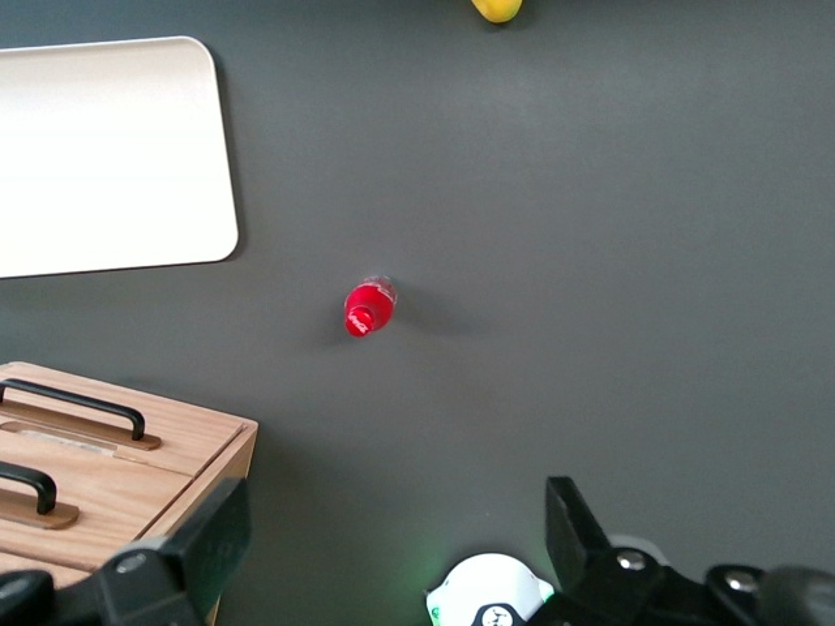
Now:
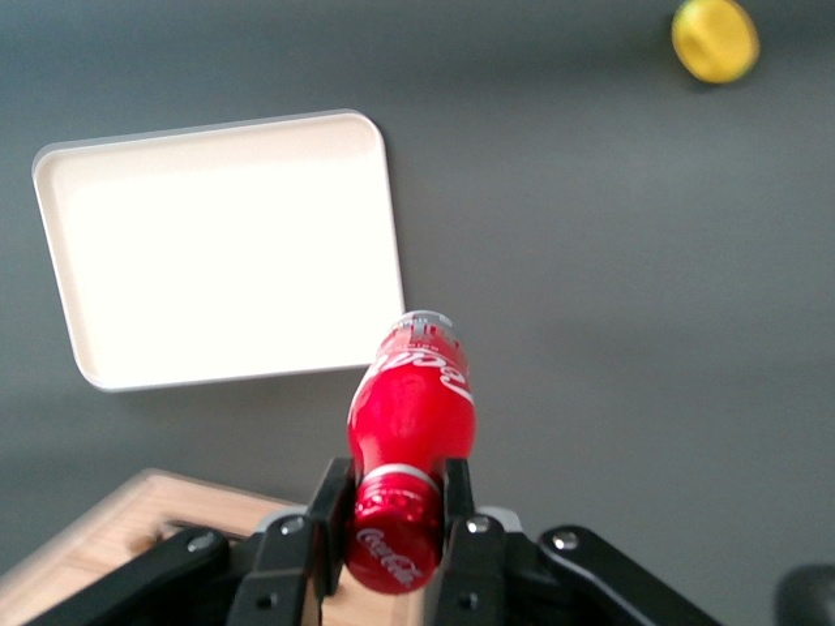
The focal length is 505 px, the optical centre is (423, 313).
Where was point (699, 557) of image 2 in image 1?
[500, 442]
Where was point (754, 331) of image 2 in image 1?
[540, 242]
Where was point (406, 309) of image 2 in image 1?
[238, 213]
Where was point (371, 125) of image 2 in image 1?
[203, 48]
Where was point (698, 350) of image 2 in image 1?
[492, 257]
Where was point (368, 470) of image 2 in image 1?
moved
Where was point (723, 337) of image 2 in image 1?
[513, 246]
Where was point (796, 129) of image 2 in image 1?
[568, 66]
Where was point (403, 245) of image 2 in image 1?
[234, 157]
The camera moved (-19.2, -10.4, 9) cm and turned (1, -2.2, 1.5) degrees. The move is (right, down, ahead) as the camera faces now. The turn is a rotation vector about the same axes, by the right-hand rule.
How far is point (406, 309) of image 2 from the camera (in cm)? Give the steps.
Match in image 1: (238, 213)
Lens distortion: small
Corrected for the turn = (238, 213) rotated by (-1, 2.2, -1.5) degrees = (258, 228)
Parallax in x = 258 - 406 = -148 px
Pixels from centre = 258 - 423 = -165 px
Depth = (focal length × move right - pixels from centre × move ahead) / parallax = (505 × (-19.2) - (-165) × 9) / (-148) = (-9696 - (-1485)) / (-148) = -8211 / (-148) = 55.5 cm
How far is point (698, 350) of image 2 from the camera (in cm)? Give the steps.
Match in image 1: (492, 257)
Lens distortion: small
Corrected for the turn = (492, 257) rotated by (-1, 2.2, -1.5) degrees = (510, 264)
Parallax in x = 510 - 698 = -188 px
Pixels from centre = 510 - 423 = 87 px
Depth = (focal length × move right - pixels from centre × move ahead) / parallax = (505 × (-19.2) - 87 × 9) / (-188) = (-9696 - 783) / (-188) = -10479 / (-188) = 55.7 cm
